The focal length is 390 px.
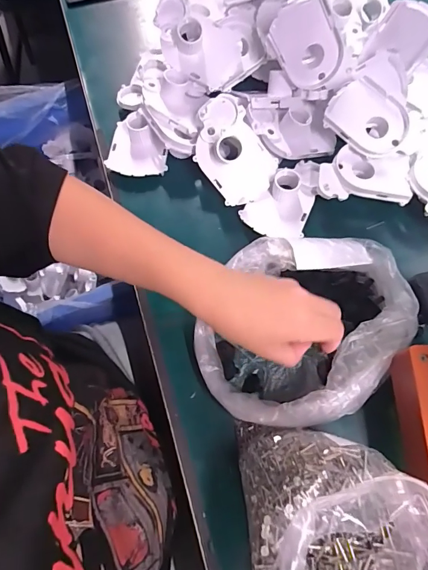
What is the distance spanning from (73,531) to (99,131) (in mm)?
411

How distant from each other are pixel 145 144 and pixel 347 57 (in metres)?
0.239

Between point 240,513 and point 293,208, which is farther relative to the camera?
point 293,208

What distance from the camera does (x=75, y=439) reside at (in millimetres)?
245

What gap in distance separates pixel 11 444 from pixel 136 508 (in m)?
0.154

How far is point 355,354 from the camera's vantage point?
1.096 feet

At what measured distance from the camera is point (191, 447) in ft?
1.141

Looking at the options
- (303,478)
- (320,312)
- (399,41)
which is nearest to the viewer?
(303,478)

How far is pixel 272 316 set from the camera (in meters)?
0.304

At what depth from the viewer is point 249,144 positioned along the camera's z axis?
410mm

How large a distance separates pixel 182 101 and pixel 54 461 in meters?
0.381

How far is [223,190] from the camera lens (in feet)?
1.370

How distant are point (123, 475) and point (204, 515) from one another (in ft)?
0.250

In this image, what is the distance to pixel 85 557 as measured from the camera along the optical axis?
0.226 metres

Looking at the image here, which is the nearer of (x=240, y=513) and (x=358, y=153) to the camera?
(x=240, y=513)

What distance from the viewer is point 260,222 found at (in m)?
0.413

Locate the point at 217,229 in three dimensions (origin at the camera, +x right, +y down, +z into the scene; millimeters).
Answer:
(4, -60, 423)

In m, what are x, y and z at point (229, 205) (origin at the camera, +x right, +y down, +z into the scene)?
(0.017, -0.085, 0.422)

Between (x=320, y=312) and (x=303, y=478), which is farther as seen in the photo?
(x=320, y=312)

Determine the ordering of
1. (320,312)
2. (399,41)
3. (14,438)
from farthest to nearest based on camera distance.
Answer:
(399,41) > (320,312) > (14,438)

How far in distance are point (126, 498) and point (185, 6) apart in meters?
0.482

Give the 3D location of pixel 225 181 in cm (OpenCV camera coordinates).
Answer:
(1.2, -11.0, 41.6)

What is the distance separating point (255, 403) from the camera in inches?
13.03
